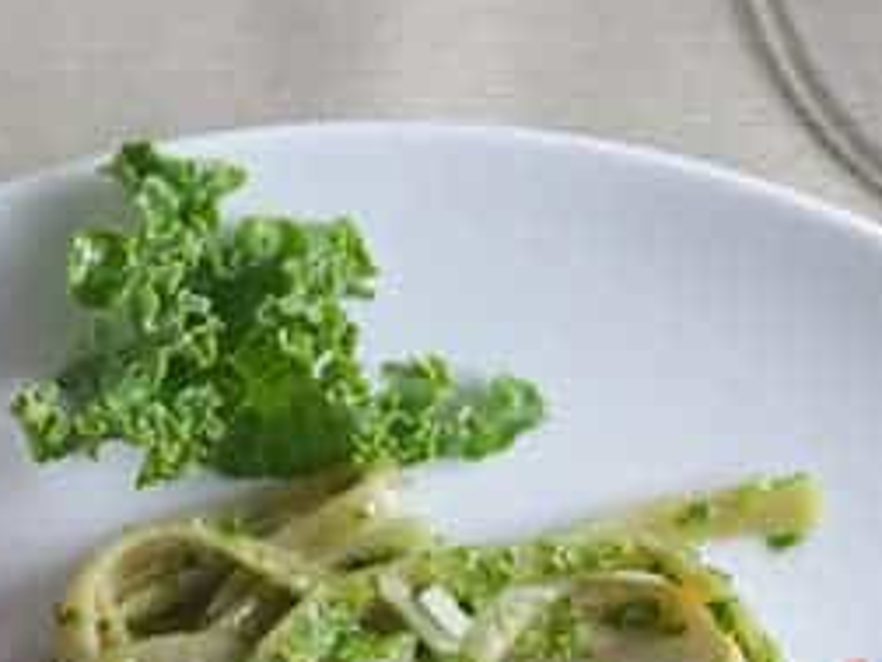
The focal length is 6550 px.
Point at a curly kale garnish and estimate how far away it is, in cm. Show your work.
Position in the image: (246, 345)
Edge pixels: (75, 292), (537, 425)
Apparent size = sqrt((537 - 75)**2 + (425 - 292)**2) = 481 px
True size ~ 4.3 cm
Distance from the camera = focal length * true size / apparent size = 6550 * 4.3 / 481 = 58.6 cm
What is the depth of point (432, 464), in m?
0.594
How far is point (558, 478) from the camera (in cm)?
59.6
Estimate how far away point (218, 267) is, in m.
0.584
